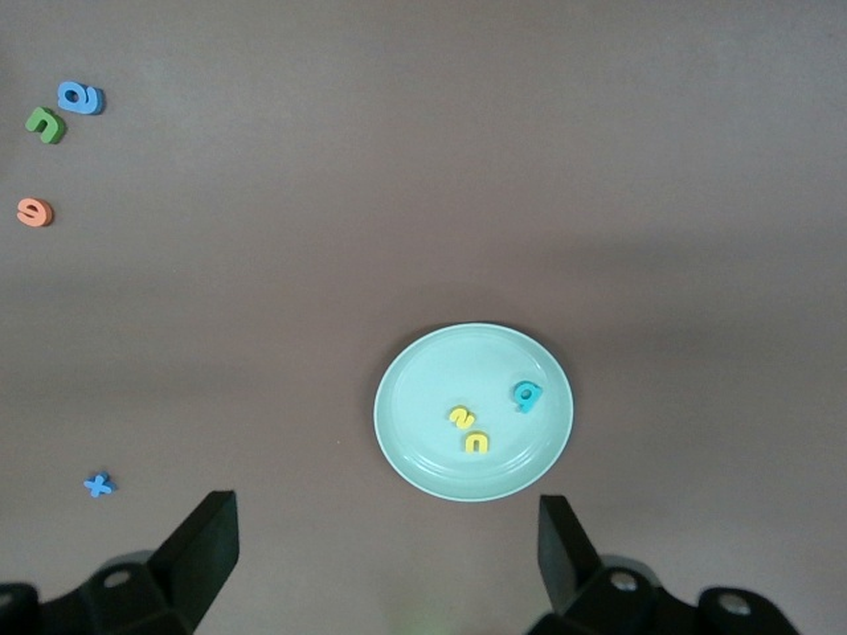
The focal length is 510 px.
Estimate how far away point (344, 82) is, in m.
0.439
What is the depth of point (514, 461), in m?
0.542
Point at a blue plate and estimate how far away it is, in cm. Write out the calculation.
Pixel: (469, 367)
Edge pixels: (375, 412), (572, 412)
Span in the image = 572 - 375 = 197 px
Physical span ≈ 19.6 cm
Depth = focal length × physical span / span in the image = 510 × 19.6 / 197 = 50.7 cm
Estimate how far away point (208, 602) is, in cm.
13.1
